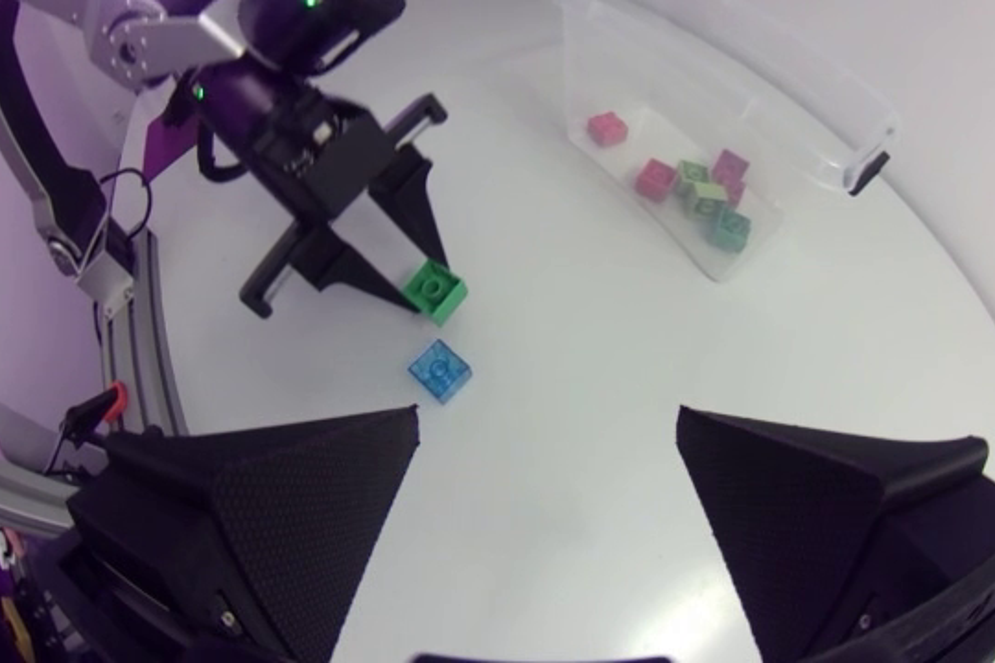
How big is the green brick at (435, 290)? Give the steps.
Actual span ~ 3.4 cm
Endpoints: (418, 310), (451, 272)
Span in the image = sqrt((451 - 418)**2 + (310 - 272)**2) = 50 px
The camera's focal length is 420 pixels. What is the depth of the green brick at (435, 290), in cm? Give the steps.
Depth = focal length * actual span / span in the image = 420 * 3.4 / 50 = 28.6 cm
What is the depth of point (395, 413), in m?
0.092
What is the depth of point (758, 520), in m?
0.064
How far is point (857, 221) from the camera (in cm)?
41.3
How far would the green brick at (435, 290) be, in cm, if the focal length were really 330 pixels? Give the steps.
Depth = focal length * actual span / span in the image = 330 * 3.4 / 50 = 22.4 cm
